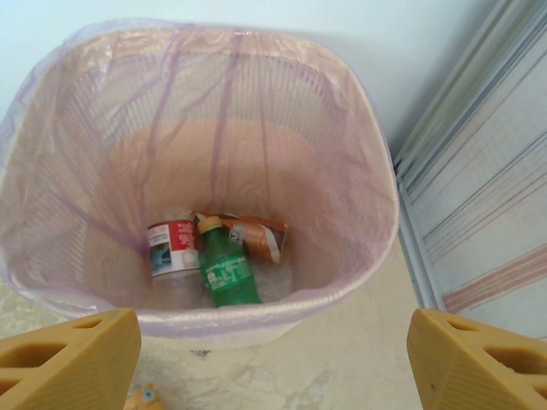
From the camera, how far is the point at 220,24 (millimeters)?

445 mm

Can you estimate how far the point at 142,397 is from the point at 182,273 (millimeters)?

138 mm

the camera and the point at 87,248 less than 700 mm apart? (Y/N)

Y

